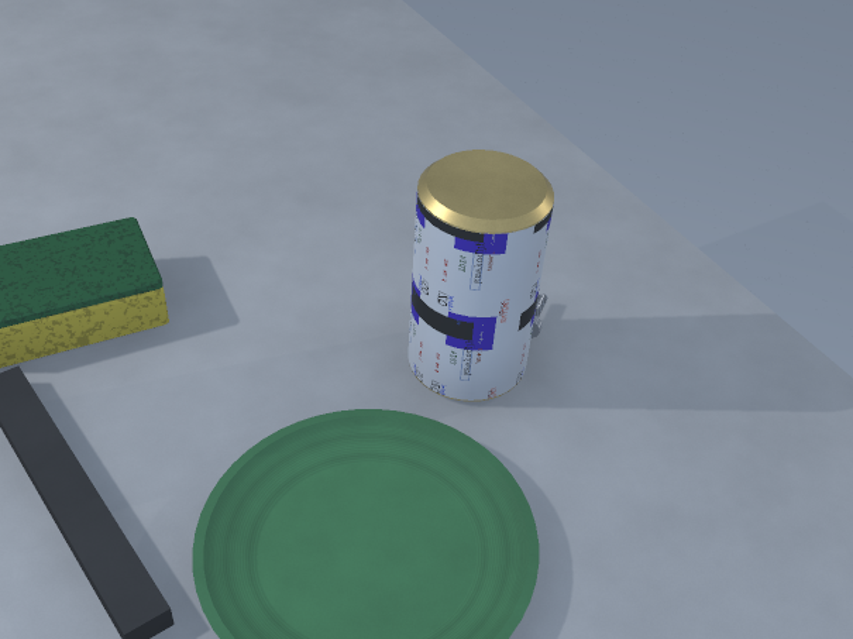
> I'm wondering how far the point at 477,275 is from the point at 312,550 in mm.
148 millimetres
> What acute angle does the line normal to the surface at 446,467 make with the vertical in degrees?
18°
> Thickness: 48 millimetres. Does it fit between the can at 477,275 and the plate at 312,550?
No
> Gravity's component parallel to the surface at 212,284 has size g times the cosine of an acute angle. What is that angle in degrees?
90°
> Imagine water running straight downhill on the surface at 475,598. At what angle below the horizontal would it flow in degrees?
16°
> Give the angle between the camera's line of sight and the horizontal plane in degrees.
43°
